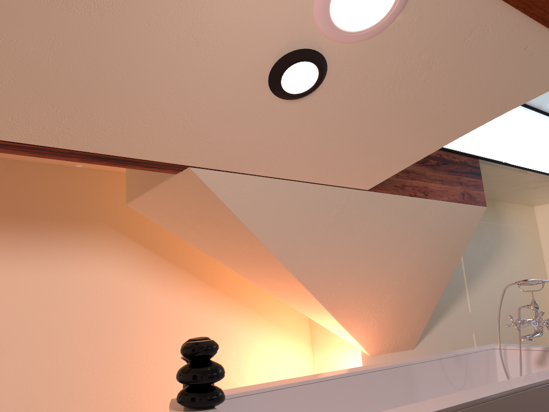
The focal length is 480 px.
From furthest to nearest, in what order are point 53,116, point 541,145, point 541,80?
1. point 541,145
2. point 541,80
3. point 53,116

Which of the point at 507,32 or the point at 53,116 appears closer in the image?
the point at 53,116

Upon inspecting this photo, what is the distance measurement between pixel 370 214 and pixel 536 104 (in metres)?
2.43

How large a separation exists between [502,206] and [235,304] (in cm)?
319

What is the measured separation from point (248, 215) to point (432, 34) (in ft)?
3.65

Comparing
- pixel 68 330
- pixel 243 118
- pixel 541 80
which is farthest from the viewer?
pixel 68 330

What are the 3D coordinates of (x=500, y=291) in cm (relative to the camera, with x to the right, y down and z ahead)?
(223, 65, 468)

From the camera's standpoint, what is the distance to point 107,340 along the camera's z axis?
2973 millimetres

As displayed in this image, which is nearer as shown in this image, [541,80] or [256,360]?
[541,80]

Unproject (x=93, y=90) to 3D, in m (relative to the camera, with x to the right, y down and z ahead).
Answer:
(-0.61, -0.45, 1.59)

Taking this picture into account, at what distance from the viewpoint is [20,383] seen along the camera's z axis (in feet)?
8.74

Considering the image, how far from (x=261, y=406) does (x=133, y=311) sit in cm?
159

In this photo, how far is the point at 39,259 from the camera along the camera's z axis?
283 cm

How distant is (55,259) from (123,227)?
47 cm

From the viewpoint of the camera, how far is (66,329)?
9.34 ft

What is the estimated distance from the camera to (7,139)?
1.61 m

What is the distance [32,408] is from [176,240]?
52.5 inches

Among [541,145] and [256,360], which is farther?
[541,145]

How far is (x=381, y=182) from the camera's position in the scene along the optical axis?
2732mm

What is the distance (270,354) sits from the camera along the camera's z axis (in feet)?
12.0

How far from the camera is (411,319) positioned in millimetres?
3552

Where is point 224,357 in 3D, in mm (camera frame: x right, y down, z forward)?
(-358, 956, 3427)

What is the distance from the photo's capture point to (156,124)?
1787 millimetres
